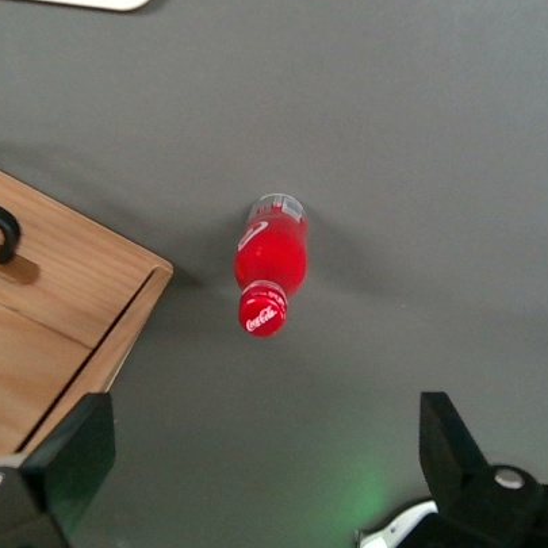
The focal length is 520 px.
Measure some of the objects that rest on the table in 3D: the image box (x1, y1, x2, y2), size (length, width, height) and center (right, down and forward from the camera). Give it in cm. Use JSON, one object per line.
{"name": "red coca-cola bottle", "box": [234, 193, 307, 337], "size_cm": [4.8, 3.8, 18.6], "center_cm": [0.0, -2.2, 38.2]}

